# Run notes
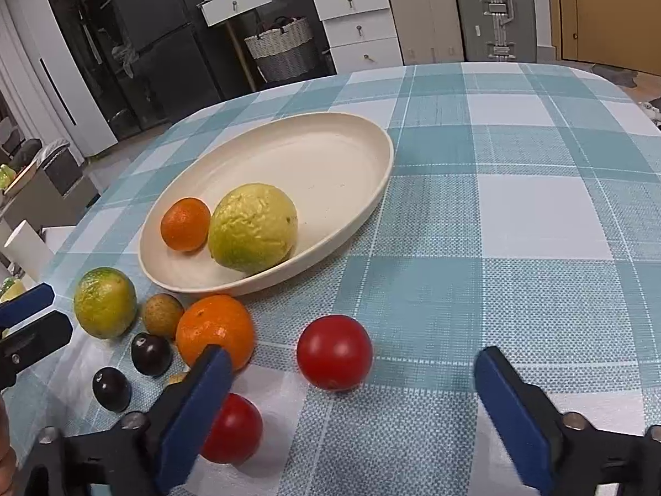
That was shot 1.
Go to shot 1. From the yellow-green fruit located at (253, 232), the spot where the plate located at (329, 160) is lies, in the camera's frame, 3 cm right, 7 cm up and 9 cm forward.
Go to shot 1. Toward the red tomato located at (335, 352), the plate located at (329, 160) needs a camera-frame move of 1 cm right, 11 cm down and 13 cm back.
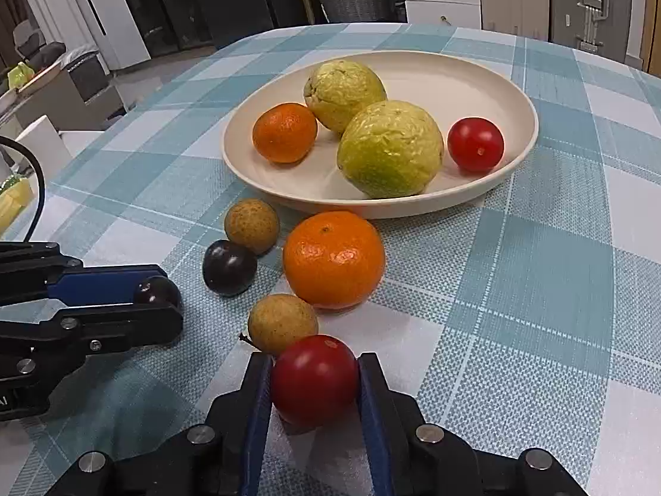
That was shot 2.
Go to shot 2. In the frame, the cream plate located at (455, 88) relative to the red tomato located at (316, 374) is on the right.
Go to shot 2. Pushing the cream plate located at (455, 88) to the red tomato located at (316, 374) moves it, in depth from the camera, closer
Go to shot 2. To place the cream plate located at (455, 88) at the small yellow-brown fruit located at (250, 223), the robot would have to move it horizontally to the left in the image.
